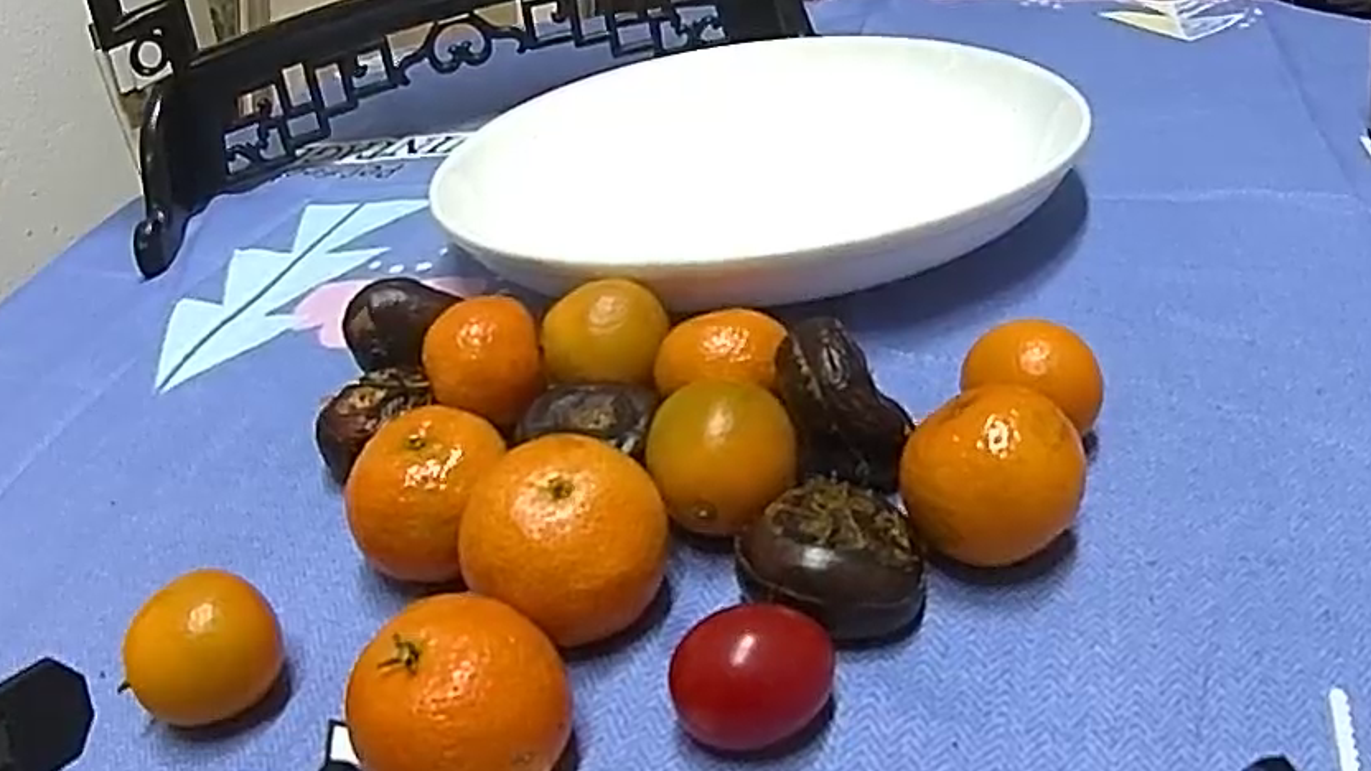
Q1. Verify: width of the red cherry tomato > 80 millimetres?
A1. no

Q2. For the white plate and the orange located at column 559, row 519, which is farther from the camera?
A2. the white plate

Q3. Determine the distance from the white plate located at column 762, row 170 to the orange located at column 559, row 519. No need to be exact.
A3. 250 millimetres

